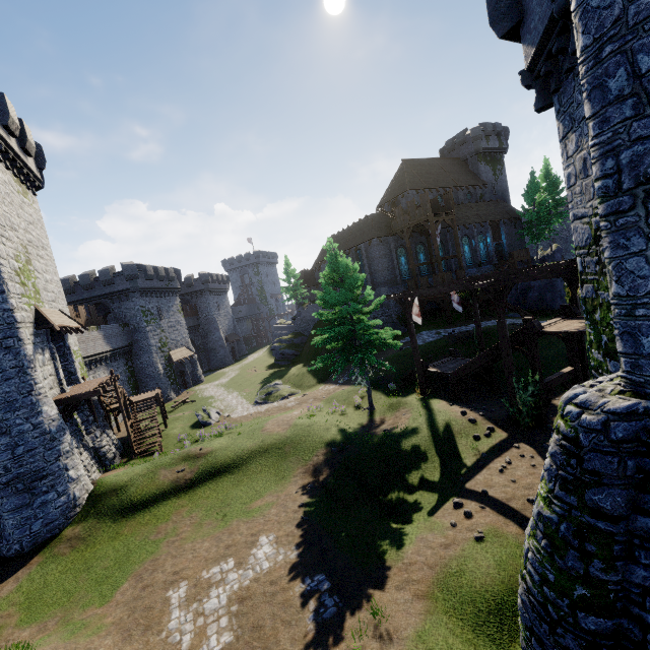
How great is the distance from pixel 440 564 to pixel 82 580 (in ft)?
43.5

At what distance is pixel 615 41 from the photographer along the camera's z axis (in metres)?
4.30

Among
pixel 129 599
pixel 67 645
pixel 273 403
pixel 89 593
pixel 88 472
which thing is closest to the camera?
pixel 67 645

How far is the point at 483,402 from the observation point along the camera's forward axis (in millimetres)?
19516

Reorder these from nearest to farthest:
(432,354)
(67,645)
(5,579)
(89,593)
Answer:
(67,645) < (89,593) < (5,579) < (432,354)

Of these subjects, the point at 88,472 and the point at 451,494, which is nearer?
the point at 451,494

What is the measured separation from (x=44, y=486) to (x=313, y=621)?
14.0 metres

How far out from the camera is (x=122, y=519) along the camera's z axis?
606 inches

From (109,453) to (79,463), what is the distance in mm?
6080

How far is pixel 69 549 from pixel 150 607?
684 cm

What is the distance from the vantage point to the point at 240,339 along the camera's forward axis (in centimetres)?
6788

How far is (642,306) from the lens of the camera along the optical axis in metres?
4.69

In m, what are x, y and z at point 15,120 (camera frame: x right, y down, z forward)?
(-18.02, -11.92, 18.94)

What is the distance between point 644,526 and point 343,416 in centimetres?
1714

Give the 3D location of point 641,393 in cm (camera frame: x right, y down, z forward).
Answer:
(482, 104, 495)

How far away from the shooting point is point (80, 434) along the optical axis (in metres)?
20.3

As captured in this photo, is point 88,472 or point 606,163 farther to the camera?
point 88,472

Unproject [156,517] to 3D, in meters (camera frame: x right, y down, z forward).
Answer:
(-7.98, 9.13, 15.42)

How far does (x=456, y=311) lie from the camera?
3728 centimetres

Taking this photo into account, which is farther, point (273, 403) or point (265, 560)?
point (273, 403)

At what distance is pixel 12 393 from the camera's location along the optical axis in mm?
14625

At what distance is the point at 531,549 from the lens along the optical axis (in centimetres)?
611

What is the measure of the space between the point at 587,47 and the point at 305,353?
40210 millimetres
